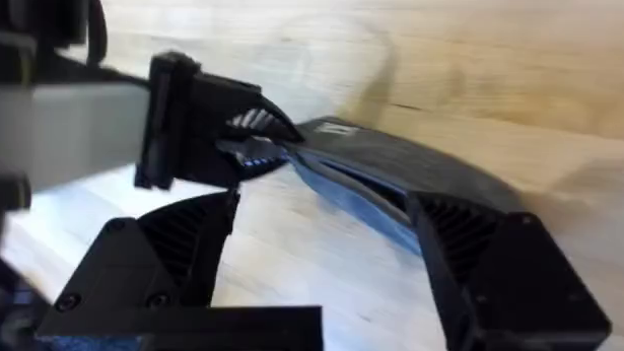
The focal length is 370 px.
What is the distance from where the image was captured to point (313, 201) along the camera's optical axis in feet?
1.384

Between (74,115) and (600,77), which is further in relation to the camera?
(600,77)

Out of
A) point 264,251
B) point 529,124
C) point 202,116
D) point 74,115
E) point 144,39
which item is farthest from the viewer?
point 144,39

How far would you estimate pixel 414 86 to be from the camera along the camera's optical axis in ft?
1.196

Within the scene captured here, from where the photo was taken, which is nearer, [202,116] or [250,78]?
[202,116]

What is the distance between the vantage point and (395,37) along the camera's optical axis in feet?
1.244

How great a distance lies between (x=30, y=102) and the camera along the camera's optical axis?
0.590ft

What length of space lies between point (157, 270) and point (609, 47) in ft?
1.140

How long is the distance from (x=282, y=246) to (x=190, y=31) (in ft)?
1.158

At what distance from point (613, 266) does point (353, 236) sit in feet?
0.709

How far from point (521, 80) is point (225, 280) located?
402 mm

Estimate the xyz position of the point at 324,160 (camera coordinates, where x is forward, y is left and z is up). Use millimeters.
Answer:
(290, -10, 12)

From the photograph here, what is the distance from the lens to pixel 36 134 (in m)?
0.185

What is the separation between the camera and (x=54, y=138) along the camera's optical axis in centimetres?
19.5

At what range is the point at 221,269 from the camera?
0.490 metres

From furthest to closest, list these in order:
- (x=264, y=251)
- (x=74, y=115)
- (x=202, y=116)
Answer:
(x=264, y=251) > (x=202, y=116) > (x=74, y=115)

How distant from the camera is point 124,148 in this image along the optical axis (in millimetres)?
246

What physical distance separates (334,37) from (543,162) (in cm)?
25.0

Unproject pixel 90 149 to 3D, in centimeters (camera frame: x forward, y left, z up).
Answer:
(21.9, 13.0, 1.5)

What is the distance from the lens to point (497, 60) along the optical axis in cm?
32.4

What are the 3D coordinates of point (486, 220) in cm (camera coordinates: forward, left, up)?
(14.4, -6.8, -1.8)

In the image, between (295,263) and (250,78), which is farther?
(250,78)

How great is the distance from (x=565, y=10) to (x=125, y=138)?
0.351 metres
